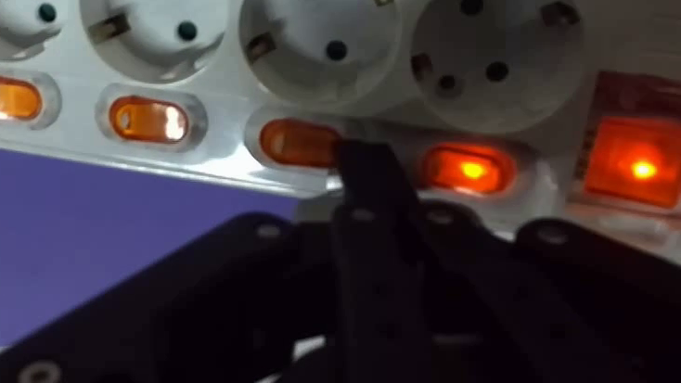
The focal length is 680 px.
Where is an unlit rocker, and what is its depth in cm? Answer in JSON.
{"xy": [295, 142], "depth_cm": 18.4}
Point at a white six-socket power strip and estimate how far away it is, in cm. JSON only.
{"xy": [666, 6], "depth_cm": 15.8}
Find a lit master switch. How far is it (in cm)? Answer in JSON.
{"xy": [643, 161], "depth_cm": 17.0}
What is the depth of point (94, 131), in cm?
19.5
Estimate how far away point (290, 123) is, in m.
0.183
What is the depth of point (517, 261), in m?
0.106
